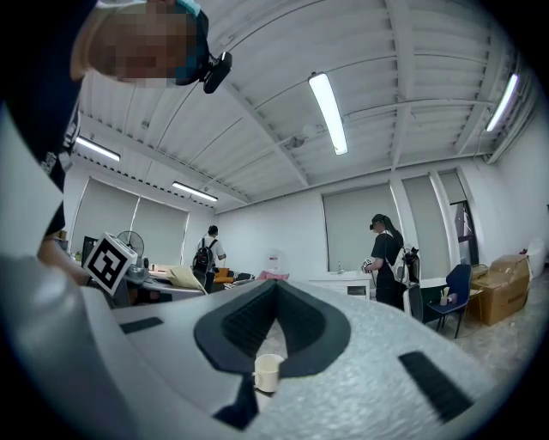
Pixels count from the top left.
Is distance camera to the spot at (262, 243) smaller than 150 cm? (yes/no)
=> No
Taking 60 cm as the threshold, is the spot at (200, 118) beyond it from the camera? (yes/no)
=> Yes
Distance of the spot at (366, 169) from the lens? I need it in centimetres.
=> Approximately 227.1 cm
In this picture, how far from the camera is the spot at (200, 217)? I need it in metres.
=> Approximately 4.553 m
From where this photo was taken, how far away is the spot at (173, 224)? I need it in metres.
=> Approximately 3.806 m
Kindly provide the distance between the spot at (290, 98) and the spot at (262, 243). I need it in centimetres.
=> Approximately 315.6 cm
